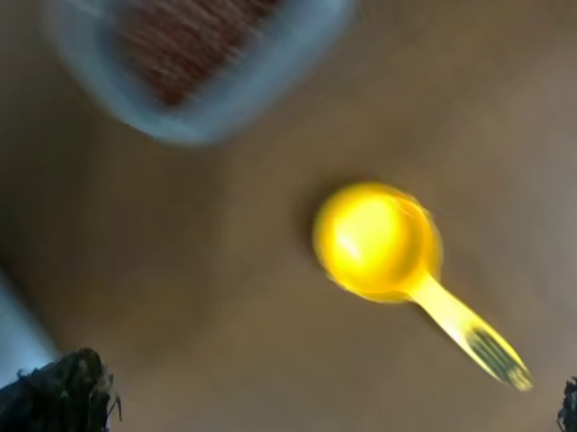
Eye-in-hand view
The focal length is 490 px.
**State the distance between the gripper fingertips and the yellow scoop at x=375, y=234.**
0.218 m.

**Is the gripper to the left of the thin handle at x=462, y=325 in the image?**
Yes.

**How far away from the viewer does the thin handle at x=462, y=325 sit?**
0.305 m.

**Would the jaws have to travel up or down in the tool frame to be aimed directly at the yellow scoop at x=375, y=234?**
Down.

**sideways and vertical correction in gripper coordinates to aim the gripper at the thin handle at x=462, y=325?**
Right: 0.073 m, down: 0.127 m.

